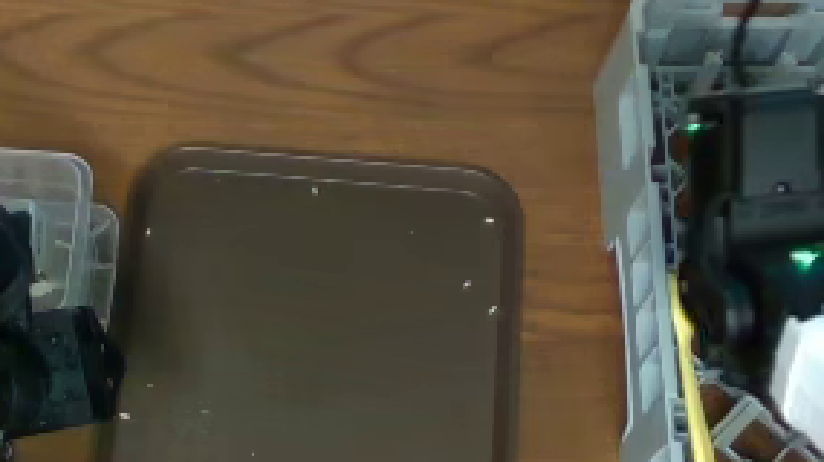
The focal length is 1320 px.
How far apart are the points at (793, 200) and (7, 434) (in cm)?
42.9
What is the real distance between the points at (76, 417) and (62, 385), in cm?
1.9
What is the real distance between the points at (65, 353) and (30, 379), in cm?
2.5
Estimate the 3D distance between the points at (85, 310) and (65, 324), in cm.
2.8
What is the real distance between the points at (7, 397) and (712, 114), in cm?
38.6
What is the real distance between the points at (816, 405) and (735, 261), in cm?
8.8
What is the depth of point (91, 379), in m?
0.739
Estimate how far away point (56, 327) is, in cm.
72.0
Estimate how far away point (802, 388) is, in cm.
57.8
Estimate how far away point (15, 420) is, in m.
0.712
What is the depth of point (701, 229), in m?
0.682
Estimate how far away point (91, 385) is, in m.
0.739
